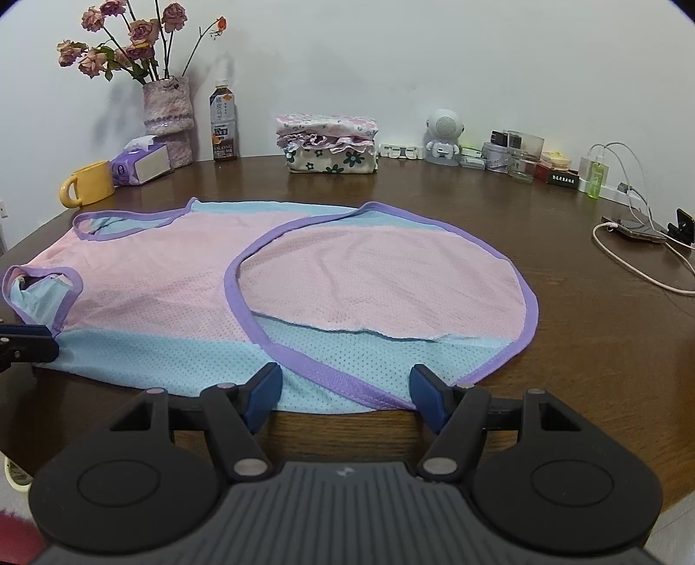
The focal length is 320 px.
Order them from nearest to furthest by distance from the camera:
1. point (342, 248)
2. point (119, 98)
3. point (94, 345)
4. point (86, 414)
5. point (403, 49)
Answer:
1. point (86, 414)
2. point (94, 345)
3. point (342, 248)
4. point (403, 49)
5. point (119, 98)

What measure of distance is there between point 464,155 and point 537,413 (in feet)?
2.399

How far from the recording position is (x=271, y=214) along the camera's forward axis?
0.364 meters

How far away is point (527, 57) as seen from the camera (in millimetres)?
553

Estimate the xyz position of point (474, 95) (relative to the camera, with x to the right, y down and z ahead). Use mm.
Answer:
(313, -482, 640)

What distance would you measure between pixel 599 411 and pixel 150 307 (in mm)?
314

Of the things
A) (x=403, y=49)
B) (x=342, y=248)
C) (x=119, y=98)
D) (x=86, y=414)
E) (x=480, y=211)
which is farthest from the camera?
(x=119, y=98)

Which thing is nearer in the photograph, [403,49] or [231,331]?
[231,331]

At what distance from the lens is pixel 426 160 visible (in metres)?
0.699

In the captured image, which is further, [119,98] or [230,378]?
[119,98]

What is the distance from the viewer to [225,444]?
63 millimetres

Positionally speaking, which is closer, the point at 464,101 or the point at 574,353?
the point at 574,353

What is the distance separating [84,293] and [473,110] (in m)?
0.835

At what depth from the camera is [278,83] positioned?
66.3 cm

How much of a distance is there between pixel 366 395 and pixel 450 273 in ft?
0.474

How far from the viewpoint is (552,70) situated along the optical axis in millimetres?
555

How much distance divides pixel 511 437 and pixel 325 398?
93 mm

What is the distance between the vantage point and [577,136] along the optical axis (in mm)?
639

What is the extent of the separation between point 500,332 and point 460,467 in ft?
0.537

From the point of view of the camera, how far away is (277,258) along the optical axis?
27.8cm

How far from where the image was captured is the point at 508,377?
0.169 metres

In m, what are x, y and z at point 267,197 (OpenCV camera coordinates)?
(-0.113, -0.137, 0.440)

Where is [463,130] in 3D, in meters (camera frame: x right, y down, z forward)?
(0.290, -0.403, 0.694)
